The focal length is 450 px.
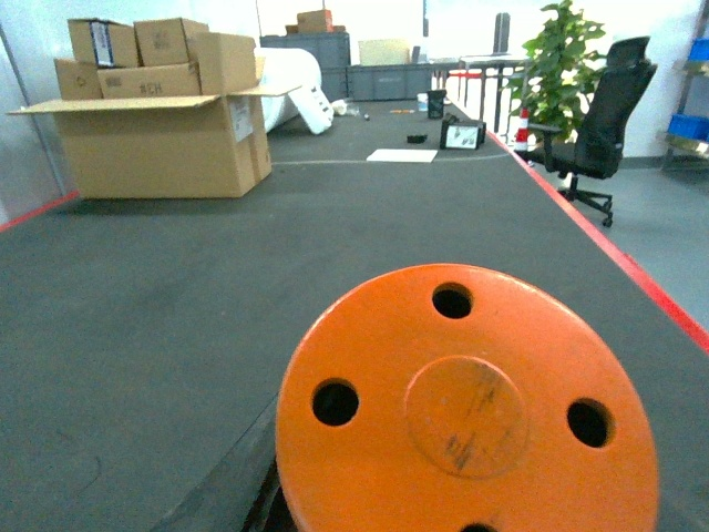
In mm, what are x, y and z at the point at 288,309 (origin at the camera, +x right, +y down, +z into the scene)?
(-108, 48, 653)

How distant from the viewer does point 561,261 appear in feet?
2.515

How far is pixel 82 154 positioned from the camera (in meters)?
1.129

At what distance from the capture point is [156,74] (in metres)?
1.050

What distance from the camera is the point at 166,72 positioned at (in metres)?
1.045

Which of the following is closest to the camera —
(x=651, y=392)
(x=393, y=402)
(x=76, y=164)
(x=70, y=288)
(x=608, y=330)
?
(x=393, y=402)

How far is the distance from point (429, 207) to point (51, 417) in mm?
791

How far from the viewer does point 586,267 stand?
74.2 cm

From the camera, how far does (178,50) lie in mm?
1045

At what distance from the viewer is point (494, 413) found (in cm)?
6.9

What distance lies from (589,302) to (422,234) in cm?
34.4

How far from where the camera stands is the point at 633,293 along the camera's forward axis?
662 millimetres

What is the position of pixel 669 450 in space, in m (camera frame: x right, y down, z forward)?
(0.285, 0.161, 0.411)

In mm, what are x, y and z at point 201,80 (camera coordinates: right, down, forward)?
(-381, -465, 1043)

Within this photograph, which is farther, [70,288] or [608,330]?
[70,288]

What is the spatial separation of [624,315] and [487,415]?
64.2 centimetres

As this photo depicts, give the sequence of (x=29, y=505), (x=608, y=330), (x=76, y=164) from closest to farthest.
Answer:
1. (x=29, y=505)
2. (x=608, y=330)
3. (x=76, y=164)

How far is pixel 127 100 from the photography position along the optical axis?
104.9 centimetres

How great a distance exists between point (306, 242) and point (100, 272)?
374 millimetres

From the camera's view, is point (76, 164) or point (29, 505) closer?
point (29, 505)

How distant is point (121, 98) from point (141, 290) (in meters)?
0.627

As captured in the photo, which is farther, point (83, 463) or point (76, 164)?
point (76, 164)
